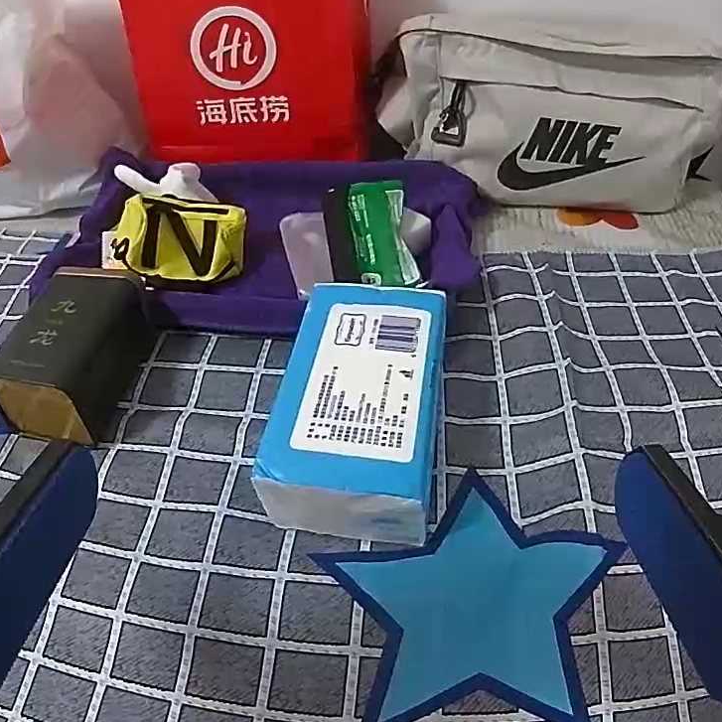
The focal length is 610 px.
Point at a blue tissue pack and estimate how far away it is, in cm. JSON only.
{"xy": [353, 426], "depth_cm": 31.5}
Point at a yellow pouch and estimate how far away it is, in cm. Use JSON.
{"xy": [165, 237], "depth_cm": 49.0}
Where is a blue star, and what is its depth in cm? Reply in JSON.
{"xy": [474, 610], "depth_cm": 27.6}
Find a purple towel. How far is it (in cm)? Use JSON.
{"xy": [258, 300], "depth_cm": 43.3}
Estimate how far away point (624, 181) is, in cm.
54.9
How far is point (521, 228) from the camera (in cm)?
55.8
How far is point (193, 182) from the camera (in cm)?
54.5
